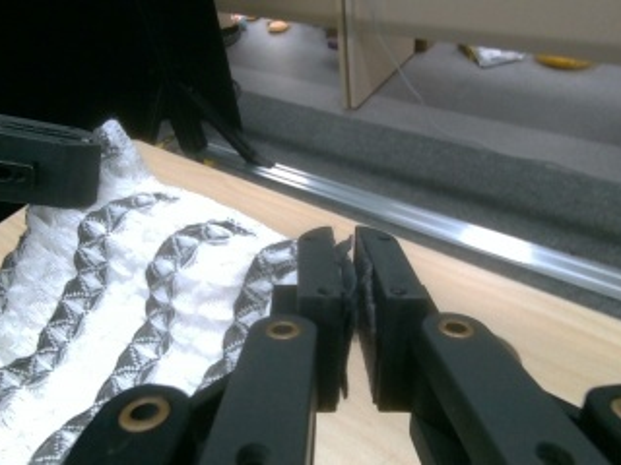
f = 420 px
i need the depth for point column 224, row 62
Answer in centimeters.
128.5
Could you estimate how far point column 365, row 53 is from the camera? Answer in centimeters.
162.4
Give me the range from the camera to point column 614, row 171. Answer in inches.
51.7
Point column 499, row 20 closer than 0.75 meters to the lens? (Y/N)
N
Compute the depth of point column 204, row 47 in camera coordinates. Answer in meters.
1.272
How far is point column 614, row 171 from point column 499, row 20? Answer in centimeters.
58.6
